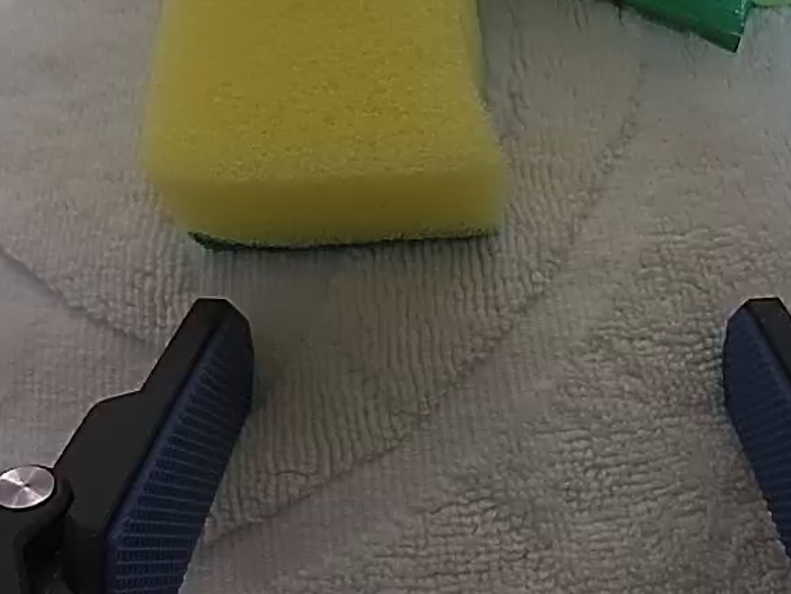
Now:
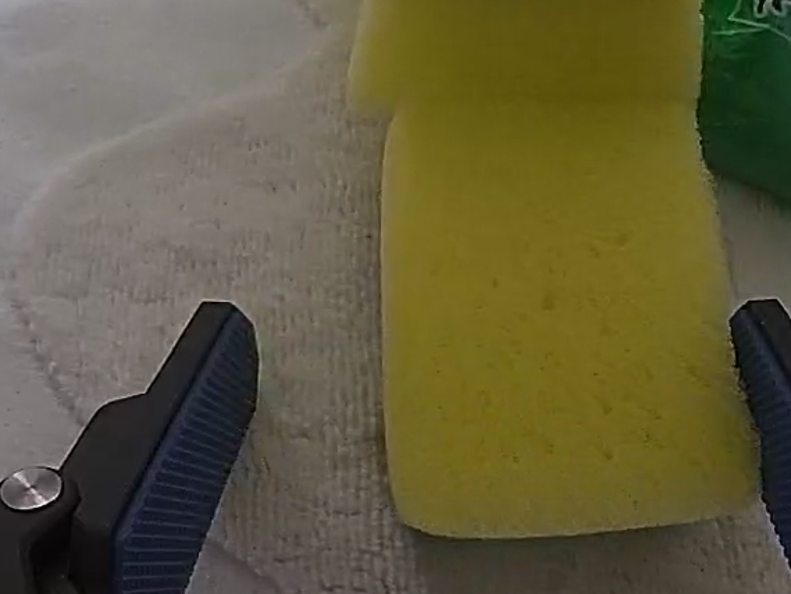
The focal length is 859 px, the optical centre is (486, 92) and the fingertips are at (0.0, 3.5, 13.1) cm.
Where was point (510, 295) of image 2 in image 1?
[263, 8]
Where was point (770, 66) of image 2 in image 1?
out of view
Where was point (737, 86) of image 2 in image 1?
out of view
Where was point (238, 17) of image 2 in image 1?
out of view
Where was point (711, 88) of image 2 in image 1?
out of view
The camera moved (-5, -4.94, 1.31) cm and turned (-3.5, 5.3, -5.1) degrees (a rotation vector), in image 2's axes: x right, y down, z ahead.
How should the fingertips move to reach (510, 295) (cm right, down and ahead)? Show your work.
In image 1: (263, 8)
Lens distortion: small
Corrected for the turn = (263, 8) rotated by (3.5, -5.3, 5.1) degrees = (185, -72)
Shift in y = -72 - 295 = -367 px
Pixels from centre = -72 - 92 = -164 px
Depth = (focal length * move down - pixels from centre * move ahead) / shift = (859 * (-4.94) - (-164) * 1.31) / (-367) = (-4243.46 - (-214.84)) / (-367) = -4028.62 / (-367) = 11.0 cm
Right of the camera = (x - centre x) * depth / focal length = (510 - 486) * 11.0 / 859 = 0.3 cm
Down from the camera = (y - centre y) * depth / focal length = (295 - 92) * 11.0 / 859 = 2.6 cm
From the fingertips = (right, down, depth) - fingertips = (0.3, 2.6, 11.0) - (0.0, 3.5, 13.1) = (0.3, -0.9, -2.1) cm
If I closed now, would that point be between the fingertips? maybe
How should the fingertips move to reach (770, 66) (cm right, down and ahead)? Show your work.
In image 1: out of view, so can't triangulate
Estimated depth: about 14.3 cm
Right of the camera: about 4.9 cm
Down from the camera: about -0.5 cm
From the fingertips = (right, down, depth) - fingertips = (4.9, -0.5, 14.3) - (0.0, 3.5, 13.1) = (4.9, -4.0, 1.2) cm
If I closed now, would that point be between the fingertips? no
